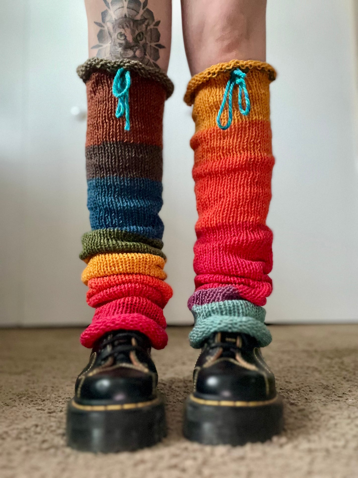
(1) Taking depth into account, what's the distance between the olive green knit cuff at (127, 66) and the mustard yellow knit cuff at (225, 69)?
Solution: about 13.9 centimeters
(2) how far apart the black platform boot at (117, 397) and the teal drawstring tie at (122, 94)
Solution: about 41.2 centimeters
(3) Is the camera closer to the black platform boot at (117, 397) than to the mustard yellow knit cuff at (225, 69)? Answer yes or no.
Solution: yes
(4) How far back from the lens is the teal drawstring tie at (122, 94)?
Solution: about 88.2 centimeters
(5) What's the depth of the surface at (104, 80) in this frame?
Solution: about 90.3 centimeters
(6) how far away is the olive green knit cuff at (127, 66) from the camera in this shot
Solution: about 88.5 centimeters
